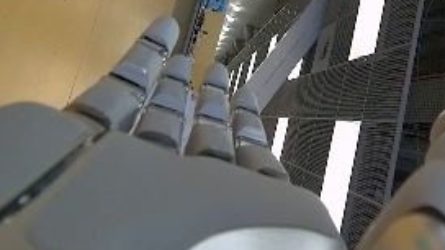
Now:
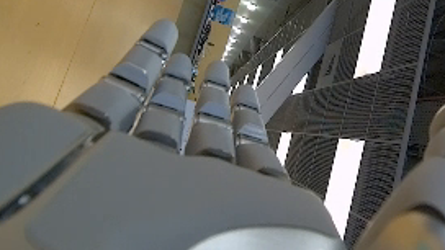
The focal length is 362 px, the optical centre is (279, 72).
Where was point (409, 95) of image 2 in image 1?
[403, 75]
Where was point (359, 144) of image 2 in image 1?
[355, 125]
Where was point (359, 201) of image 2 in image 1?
[357, 181]
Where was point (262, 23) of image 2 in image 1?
[255, 10]
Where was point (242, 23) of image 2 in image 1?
[236, 11]
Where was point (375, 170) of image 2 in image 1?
[372, 150]
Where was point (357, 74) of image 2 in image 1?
[352, 56]
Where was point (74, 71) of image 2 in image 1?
[90, 48]
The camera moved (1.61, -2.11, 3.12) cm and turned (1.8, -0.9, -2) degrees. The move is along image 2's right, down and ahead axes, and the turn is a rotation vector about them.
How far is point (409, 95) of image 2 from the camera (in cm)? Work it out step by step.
Same point in image 1: (403, 75)
Lens distortion: small
Corrected for the turn = (403, 75) rotated by (-1.8, 0.9, 2) degrees = (409, 91)
Shift in y = 91 - 95 = -4 px, too small to triangulate
Depth by eye ≈ 294.0 cm
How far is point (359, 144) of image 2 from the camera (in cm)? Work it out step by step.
Same point in image 1: (355, 125)
Lens distortion: small, but non-square pixels can throw off triangulation
Depth by eye ≈ 345.8 cm
